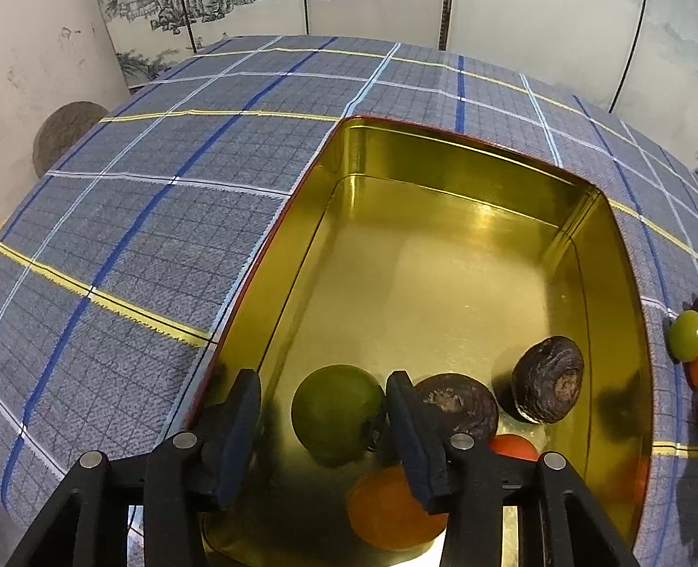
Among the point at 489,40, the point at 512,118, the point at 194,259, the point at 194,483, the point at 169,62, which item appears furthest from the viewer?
the point at 169,62

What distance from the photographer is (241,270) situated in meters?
0.18

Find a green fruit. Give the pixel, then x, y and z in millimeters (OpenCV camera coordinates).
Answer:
(337, 415), at (-3, 46, 108)

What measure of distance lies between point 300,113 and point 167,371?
0.813ft

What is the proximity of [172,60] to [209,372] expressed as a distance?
4.972ft

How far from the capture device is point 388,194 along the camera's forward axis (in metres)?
0.21

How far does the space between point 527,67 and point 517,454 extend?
0.89m

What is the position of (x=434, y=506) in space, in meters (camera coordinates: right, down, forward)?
(0.022, 0.053, 0.063)

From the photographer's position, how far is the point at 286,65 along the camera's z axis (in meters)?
0.35

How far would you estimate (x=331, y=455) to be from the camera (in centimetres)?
11.0

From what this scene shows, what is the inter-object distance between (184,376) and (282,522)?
0.08 meters

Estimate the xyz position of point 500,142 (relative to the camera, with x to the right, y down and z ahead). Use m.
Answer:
(0.143, -0.130, 0.260)

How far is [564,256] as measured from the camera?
0.19 metres

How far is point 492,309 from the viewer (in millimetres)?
166

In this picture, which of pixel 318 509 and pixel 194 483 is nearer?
pixel 194 483

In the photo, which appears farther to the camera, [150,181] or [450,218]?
[150,181]

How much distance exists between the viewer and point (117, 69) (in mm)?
1045

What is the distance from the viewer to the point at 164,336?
15.2 cm
